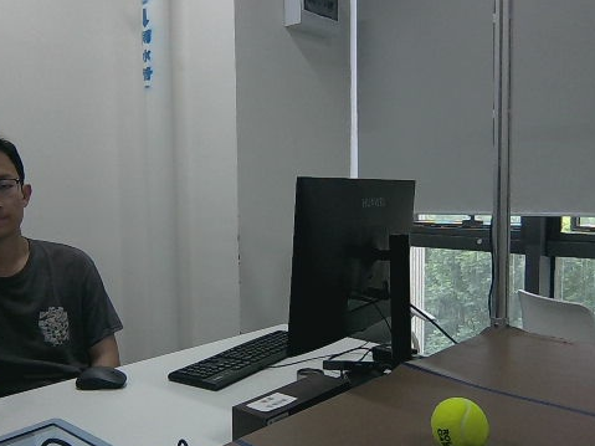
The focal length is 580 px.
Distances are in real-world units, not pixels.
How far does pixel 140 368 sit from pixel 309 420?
2.284 ft

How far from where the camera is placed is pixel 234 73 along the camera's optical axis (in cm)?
233.5

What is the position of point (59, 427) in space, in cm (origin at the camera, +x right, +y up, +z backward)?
(-40.5, -34.9, -97.3)

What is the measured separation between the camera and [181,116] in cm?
253.3

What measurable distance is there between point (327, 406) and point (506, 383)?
12.48 inches

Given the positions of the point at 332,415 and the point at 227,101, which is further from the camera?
the point at 227,101

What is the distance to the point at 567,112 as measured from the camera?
222.3 cm

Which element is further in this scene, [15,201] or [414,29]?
[414,29]

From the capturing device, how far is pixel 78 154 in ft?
7.990

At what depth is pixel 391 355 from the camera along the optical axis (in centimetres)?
119.7

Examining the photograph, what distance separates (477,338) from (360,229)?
353 millimetres

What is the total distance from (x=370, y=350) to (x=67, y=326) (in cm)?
77.9

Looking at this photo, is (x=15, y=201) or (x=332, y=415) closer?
(x=332, y=415)

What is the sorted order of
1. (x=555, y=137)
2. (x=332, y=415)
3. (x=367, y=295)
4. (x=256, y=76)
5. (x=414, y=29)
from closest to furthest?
(x=332, y=415) < (x=367, y=295) < (x=555, y=137) < (x=256, y=76) < (x=414, y=29)

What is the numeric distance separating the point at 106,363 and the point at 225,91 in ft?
4.175

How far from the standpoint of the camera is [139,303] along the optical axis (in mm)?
2587

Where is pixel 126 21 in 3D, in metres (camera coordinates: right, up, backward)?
(-0.752, 0.883, -2.562)

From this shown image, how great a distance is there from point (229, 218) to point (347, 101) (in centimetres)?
91.4

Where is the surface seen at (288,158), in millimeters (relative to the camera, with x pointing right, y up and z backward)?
(-38, 287, -2571)

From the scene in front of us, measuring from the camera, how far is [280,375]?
1.290 metres

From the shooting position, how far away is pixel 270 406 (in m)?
0.947

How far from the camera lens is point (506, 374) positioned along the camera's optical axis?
3.257 ft

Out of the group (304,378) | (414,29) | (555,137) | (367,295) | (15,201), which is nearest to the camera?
(304,378)
